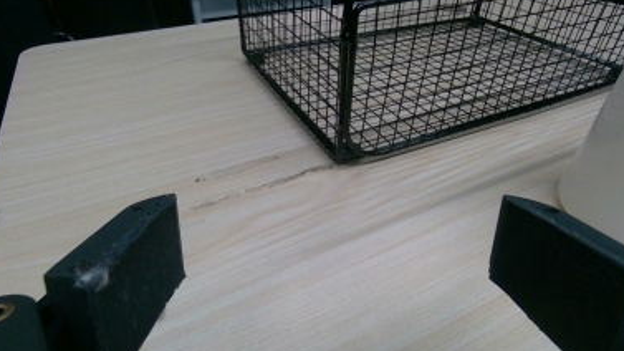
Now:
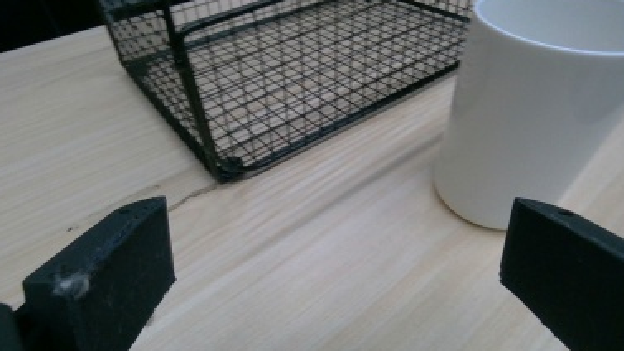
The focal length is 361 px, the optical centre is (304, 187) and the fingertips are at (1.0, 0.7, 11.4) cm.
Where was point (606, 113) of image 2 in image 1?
out of view
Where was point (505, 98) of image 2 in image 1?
out of view
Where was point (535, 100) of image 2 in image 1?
out of view
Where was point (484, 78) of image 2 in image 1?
out of view
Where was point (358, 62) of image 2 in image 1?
[472, 78]
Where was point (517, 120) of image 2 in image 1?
out of view
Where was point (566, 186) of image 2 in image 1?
out of view
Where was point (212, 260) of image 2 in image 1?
[332, 229]
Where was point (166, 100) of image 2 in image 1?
[286, 86]
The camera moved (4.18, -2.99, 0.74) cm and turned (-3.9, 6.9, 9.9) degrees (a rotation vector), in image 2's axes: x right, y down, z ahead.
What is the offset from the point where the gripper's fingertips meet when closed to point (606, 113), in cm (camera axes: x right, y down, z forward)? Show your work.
In image 1: out of view, so can't triangulate
Depth ≈ 13.4 cm
Right of the camera ≈ 11.4 cm
Down from the camera ≈ -2.8 cm
Offset = (right, down, depth) - fingertips = (11.4, -2.8, 13.4) - (1.0, 0.7, 11.4) = (10.4, -3.5, 2.0) cm
Between the fingers? no
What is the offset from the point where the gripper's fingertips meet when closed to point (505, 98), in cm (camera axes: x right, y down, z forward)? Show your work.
In image 1: out of view, so can't triangulate
Depth ≈ 14.3 cm
Right of the camera = (x - centre x) * depth / focal length = (505 - 304) * 14.3 / 361 = 8.0 cm
Down from the camera = (y - centre y) * depth / focal length = (98 - 187) * 14.3 / 361 = -3.5 cm
Offset = (right, down, depth) - fingertips = (8.0, -3.5, 14.3) - (1.0, 0.7, 11.4) = (7.0, -4.2, 2.9) cm
Between the fingers? no
